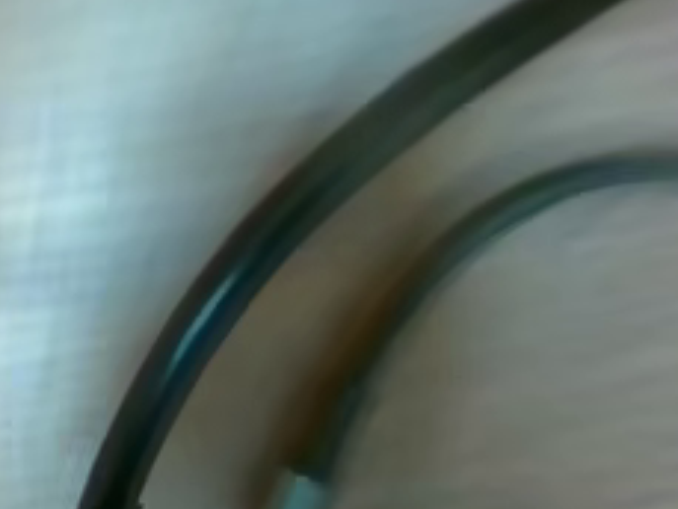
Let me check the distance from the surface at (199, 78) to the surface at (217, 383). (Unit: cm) About 4.8 centimeters
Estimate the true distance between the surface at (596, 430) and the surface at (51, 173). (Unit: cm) About 9.1 centimeters
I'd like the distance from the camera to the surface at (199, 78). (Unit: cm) About 14.7 centimeters
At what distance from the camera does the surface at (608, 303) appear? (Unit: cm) About 15.4 centimeters
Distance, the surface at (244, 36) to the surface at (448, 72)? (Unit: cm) About 3.0 centimeters
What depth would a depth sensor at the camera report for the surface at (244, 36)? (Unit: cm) About 14.7 centimeters
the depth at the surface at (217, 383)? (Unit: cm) About 15.2 centimeters
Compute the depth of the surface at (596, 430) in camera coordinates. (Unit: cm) About 15.6 centimeters
